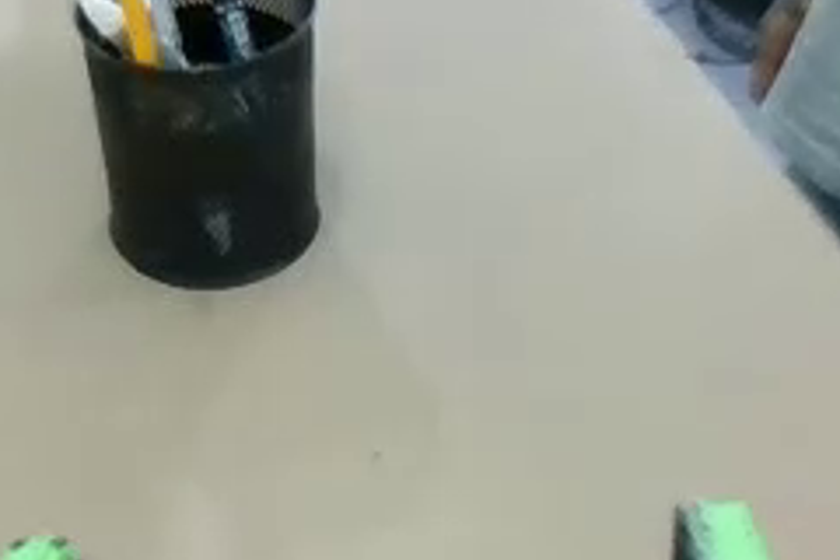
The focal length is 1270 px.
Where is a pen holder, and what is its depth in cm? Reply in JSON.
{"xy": [208, 148], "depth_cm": 40.7}
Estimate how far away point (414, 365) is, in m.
0.428
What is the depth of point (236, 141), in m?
0.408
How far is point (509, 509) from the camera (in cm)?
38.7
